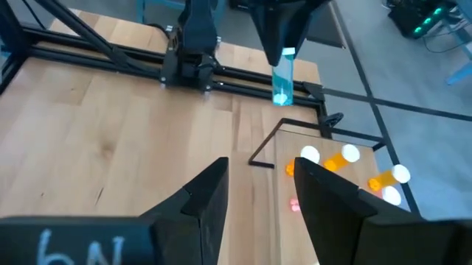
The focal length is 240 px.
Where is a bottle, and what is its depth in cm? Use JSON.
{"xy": [282, 82], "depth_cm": 26.3}
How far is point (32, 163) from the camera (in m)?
0.423
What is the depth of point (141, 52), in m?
0.599
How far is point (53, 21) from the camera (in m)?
0.591
